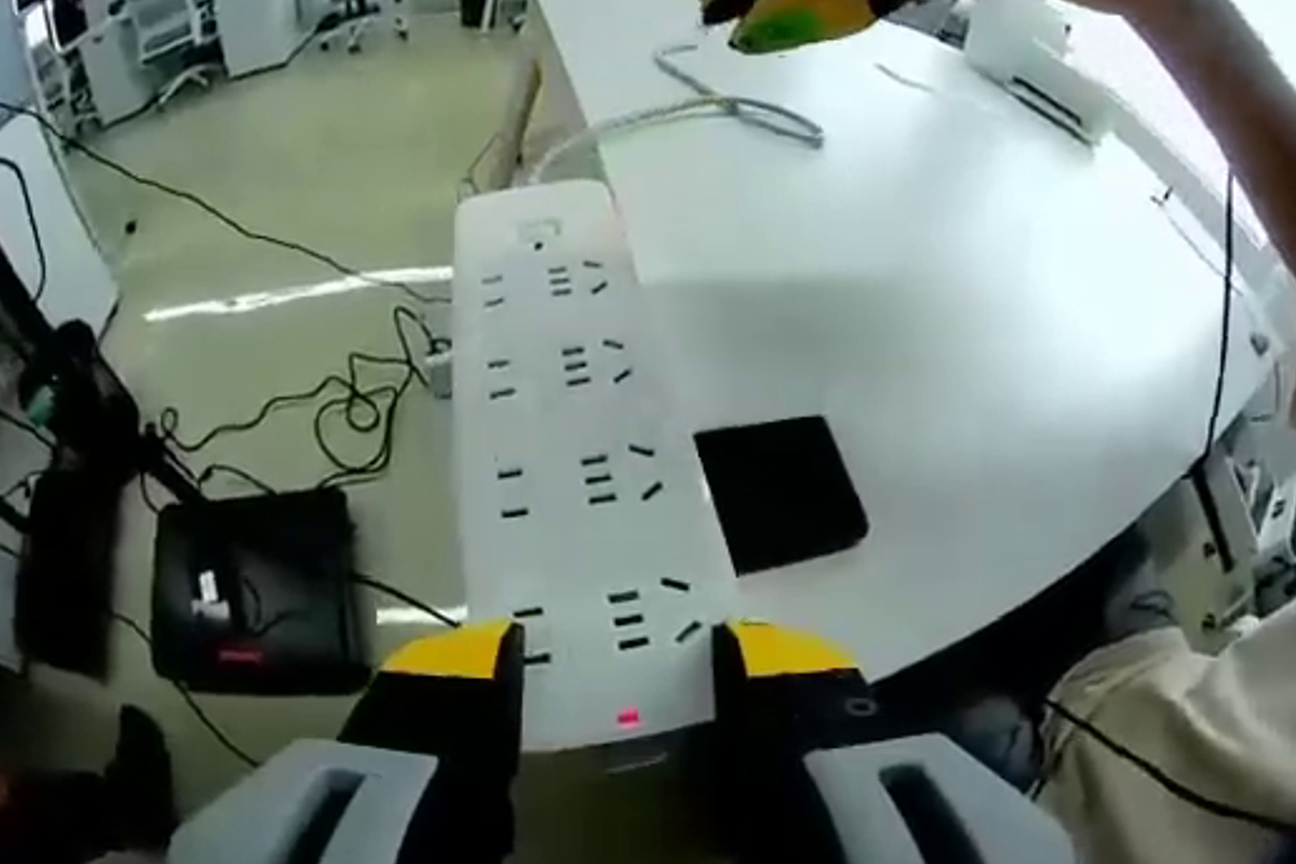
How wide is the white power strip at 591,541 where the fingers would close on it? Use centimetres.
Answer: 7.1
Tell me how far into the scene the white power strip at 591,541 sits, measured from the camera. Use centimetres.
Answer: 14.0
